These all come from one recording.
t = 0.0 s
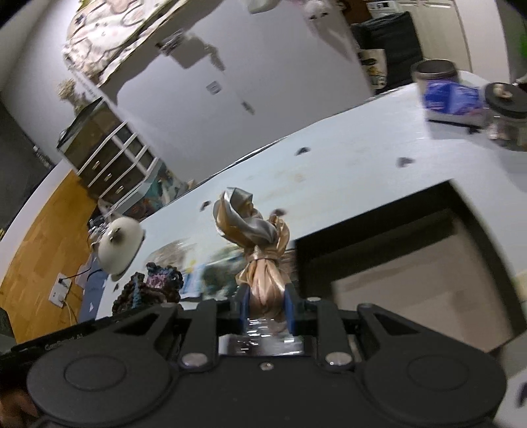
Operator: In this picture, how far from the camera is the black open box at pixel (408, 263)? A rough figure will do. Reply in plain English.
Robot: Along the camera's viewing axis, the black open box at pixel (408, 263) is 25 cm out.
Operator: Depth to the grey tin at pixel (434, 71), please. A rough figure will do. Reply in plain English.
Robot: The z-distance from the camera to the grey tin at pixel (434, 71) is 36 cm.
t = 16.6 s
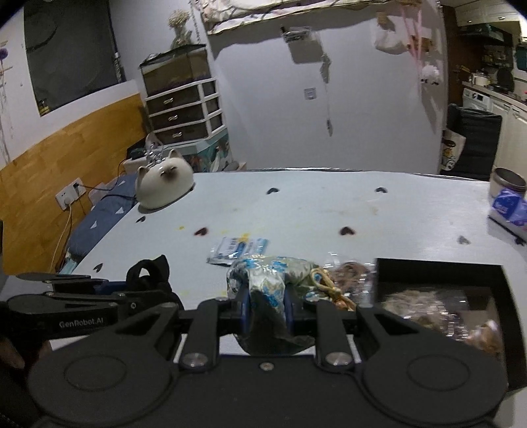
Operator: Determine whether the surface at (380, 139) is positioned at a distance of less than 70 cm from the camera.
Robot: No.
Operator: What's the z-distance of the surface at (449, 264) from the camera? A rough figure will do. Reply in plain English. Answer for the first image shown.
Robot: The camera sees the surface at (449, 264) at a depth of 22 cm.
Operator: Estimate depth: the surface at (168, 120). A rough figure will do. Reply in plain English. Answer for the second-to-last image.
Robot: From where the picture was taken, the surface at (168, 120) is about 109 cm away.
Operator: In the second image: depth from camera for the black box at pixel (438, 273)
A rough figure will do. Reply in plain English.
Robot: The black box at pixel (438, 273) lies at roughly 26 cm from the camera.
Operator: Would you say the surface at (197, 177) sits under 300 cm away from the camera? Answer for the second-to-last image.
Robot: Yes.
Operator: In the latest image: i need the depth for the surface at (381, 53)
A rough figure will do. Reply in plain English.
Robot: Looking through the camera, the surface at (381, 53) is about 80 cm away.
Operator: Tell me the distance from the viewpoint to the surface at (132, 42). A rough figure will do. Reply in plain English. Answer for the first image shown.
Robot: Measured from the camera, the surface at (132, 42) is 72 cm away.
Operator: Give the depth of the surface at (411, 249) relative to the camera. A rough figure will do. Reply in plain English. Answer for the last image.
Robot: The distance between the lens and the surface at (411, 249) is 37 cm.
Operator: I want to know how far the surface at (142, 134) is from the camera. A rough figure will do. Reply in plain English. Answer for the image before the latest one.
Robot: The surface at (142, 134) appears at a camera distance of 111 cm.
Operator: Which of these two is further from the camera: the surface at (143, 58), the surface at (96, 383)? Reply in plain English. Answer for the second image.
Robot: Of the surface at (143, 58) and the surface at (96, 383), the camera is farther from the surface at (143, 58).
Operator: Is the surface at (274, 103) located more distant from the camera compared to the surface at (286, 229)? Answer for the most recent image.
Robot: Yes.
